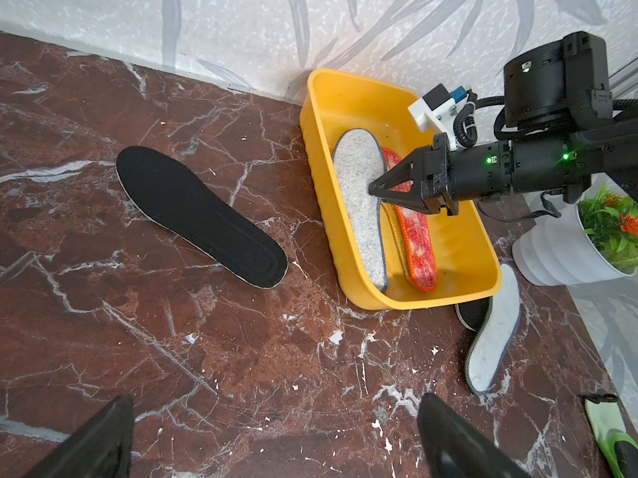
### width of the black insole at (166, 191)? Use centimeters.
6.5

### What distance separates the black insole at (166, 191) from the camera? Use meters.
0.335

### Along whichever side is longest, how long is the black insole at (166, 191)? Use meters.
0.237

